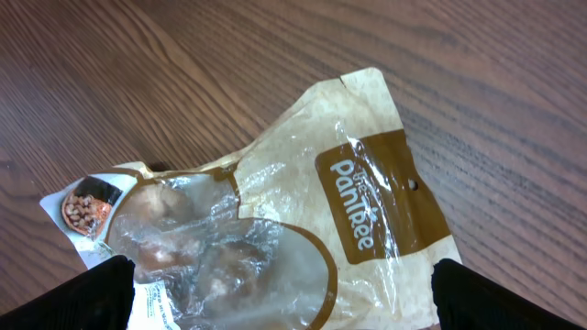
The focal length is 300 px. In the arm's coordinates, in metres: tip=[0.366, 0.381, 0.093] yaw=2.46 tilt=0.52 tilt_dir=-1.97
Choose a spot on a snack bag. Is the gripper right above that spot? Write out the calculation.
Snack bag: at (288, 237)
Spot straight below the gripper: (312, 235)
Error right in the picture ~ -0.013 m
Error up in the picture ~ -0.001 m
Picture right, in the arm's axes = (cos(yaw), sin(yaw)) = (cos(2.46), sin(2.46)) = (-0.777, 0.630)
Picture up, in the arm's axes = (-sin(yaw), cos(yaw)) = (-0.630, -0.777)
Move = error right * picture right + error up * picture up = -0.013 * (-0.777, 0.630) + (-0.001) * (-0.630, -0.777) = (0.011, -0.007) m
New position = tip + move = (0.366, 0.381) + (0.011, -0.007) = (0.377, 0.374) m
Length of the move = sqrt(0.011**2 + (-0.007)**2) = 0.013 m
Lined up (within 0.02 m)? 0.013 < 0.02, so yes
